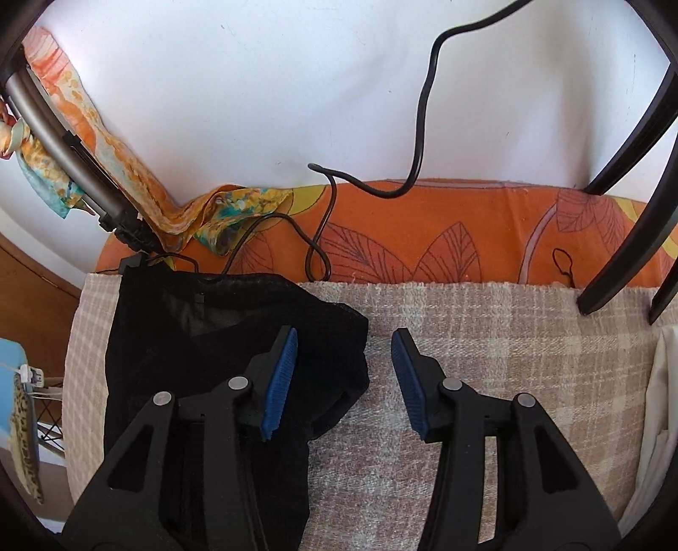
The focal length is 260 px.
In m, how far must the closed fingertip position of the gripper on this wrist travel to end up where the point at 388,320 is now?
0.027

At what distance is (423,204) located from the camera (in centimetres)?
17.6

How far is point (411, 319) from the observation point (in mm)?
132

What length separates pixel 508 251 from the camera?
143 millimetres

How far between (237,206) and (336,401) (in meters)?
0.178

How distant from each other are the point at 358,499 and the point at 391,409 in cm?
5.1

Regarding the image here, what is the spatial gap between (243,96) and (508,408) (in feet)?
0.707

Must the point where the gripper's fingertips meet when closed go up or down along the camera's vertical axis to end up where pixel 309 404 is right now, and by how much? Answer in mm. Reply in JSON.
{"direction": "down", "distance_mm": 24}

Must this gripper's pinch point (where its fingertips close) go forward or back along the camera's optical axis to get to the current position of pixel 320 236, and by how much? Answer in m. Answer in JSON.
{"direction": "forward", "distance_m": 0.055}

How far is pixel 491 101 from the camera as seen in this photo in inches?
4.59

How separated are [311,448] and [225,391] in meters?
0.069

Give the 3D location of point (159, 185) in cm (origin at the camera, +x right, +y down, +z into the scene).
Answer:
(-18.8, -9.0, 21.5)

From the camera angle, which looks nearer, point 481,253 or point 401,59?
point 401,59

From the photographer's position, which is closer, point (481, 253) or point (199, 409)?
point (199, 409)

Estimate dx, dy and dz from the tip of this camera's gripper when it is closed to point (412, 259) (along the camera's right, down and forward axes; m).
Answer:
(0.042, -0.044, 0.029)

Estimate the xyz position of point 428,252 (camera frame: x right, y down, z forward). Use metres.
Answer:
(0.054, -0.012, 0.158)

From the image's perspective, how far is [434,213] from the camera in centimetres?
17.0

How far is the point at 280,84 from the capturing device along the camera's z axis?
13.3cm

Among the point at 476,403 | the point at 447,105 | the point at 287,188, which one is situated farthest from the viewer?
the point at 287,188

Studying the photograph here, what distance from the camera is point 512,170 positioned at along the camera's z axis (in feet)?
0.512

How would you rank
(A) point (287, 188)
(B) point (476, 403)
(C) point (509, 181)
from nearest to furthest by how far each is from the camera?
(B) point (476, 403), (C) point (509, 181), (A) point (287, 188)

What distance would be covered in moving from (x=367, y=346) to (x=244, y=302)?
0.272 ft

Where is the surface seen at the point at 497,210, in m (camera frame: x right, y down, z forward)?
(0.109, -0.043, 0.158)

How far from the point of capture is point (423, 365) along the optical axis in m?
0.084

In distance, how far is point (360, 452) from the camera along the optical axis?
10.4cm

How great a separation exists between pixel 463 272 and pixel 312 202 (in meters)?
0.123
